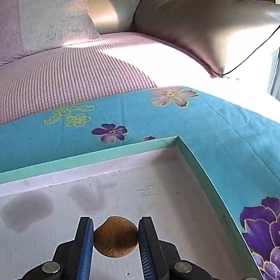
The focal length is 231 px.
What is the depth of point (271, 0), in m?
0.440
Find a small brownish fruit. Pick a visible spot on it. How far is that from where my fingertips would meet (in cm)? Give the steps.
Where the fingertips would meet: at (114, 228), depth ~ 12.9 cm
Small brownish fruit: at (116, 236), depth ~ 12.6 cm
Forward = object depth - fingertip depth = 12.6 - 12.9 = -0.3 cm
Right of the fingertips ~ 0.1 cm
Down from the fingertips ~ 0.4 cm
Straight-line distance = sqrt(forward**2 + right**2 + down**2) = sqrt((-0.3)**2 + 0.1**2 + 0.4**2) = 0.5 cm
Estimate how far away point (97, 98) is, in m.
0.390
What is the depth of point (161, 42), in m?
0.591
